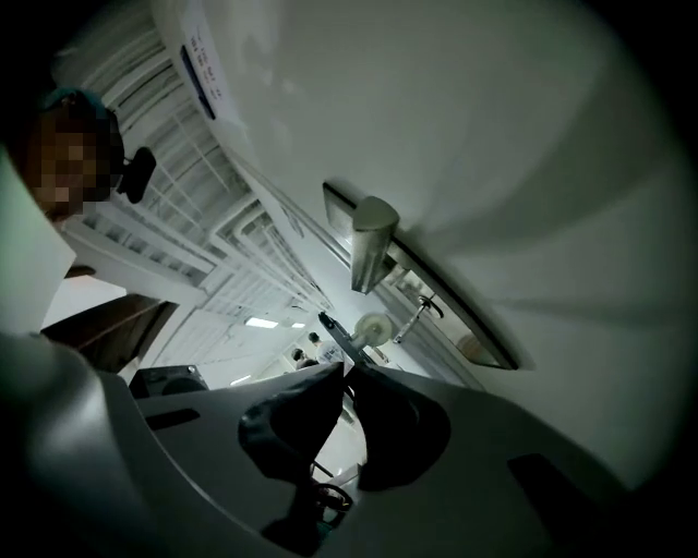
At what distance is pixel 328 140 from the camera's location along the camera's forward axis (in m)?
0.132

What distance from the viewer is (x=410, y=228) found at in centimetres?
14.5

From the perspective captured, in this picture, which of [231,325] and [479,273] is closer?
[479,273]

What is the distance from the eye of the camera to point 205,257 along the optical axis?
122.5 cm

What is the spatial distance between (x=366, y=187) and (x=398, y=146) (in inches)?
2.35

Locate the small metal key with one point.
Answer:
(417, 317)

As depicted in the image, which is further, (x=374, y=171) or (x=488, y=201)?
(x=374, y=171)

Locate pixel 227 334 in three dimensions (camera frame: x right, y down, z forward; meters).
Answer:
(-2.160, 0.932, 2.485)

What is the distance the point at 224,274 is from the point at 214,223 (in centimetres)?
70.5

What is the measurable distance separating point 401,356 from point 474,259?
1.091 metres

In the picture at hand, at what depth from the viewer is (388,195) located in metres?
0.136

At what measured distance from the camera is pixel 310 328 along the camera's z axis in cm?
542.2

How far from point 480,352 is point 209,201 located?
1849mm

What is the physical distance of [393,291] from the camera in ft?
0.964

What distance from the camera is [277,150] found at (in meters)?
0.221

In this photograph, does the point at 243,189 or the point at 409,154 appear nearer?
the point at 409,154

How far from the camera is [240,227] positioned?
1.221 m

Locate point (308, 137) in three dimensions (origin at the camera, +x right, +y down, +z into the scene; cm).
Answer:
(-4.6, -16.3, 14.9)
